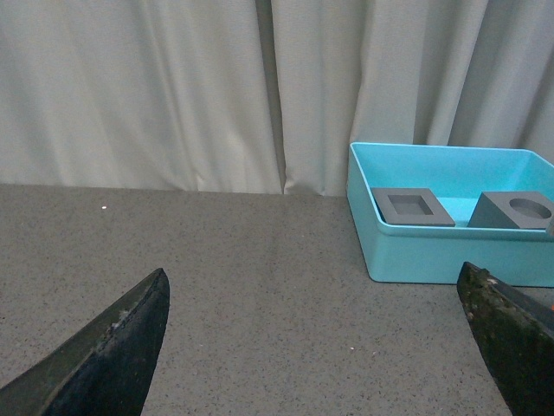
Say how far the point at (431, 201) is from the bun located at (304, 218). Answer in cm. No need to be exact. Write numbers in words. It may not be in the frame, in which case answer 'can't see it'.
can't see it
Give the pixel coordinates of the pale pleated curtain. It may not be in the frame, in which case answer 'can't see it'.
(174, 87)
